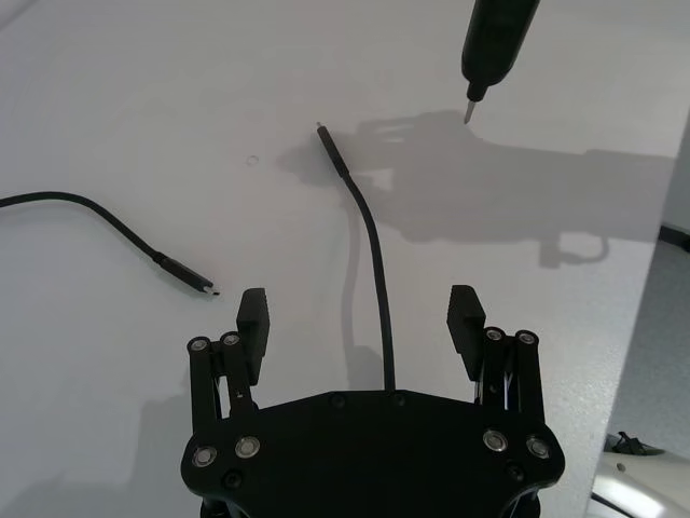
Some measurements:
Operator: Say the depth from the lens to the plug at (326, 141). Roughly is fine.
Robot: Estimated at 11 inches.
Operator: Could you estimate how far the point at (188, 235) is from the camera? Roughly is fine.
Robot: Around 10 inches.
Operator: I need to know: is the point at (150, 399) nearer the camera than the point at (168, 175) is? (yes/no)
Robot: yes
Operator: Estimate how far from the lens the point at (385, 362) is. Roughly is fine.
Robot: It's 8 inches away.
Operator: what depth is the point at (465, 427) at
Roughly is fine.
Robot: Maybe 4 inches.
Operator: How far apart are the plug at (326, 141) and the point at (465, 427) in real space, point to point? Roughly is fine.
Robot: Looks like 9 inches.
